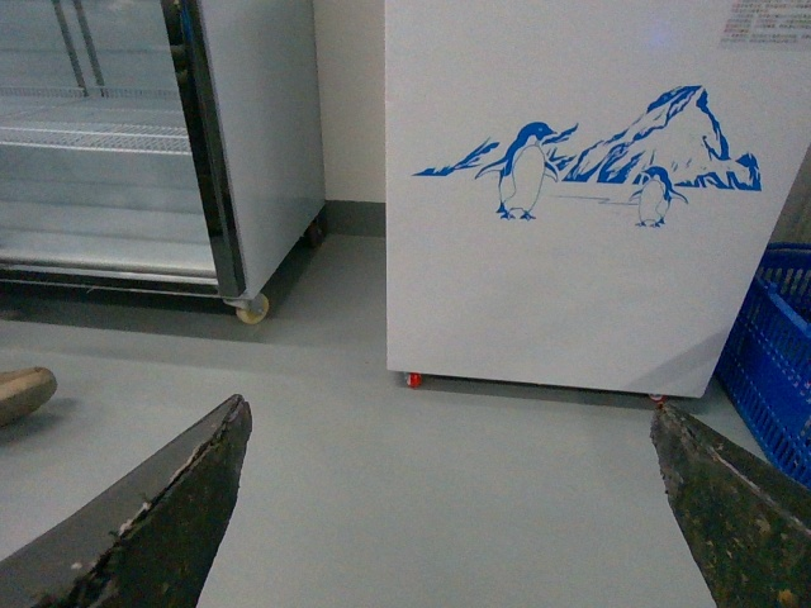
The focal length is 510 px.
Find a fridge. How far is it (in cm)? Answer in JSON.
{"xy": [596, 157], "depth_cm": 62.2}
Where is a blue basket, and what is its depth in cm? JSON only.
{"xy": [764, 366], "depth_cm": 76.4}
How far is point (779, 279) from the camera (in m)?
0.873
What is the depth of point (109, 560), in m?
0.060
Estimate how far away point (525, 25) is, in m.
0.573
